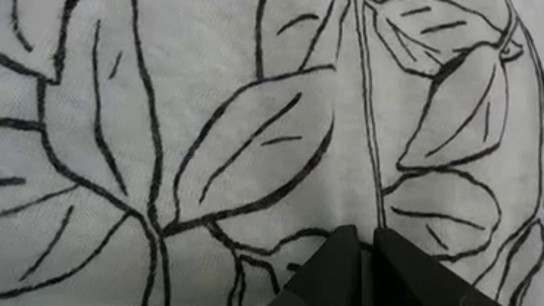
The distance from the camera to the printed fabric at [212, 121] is 10.0 cm.
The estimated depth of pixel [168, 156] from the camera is 9.7 cm.
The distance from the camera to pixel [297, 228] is 10.2 cm.
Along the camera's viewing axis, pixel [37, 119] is 9.2 cm out.
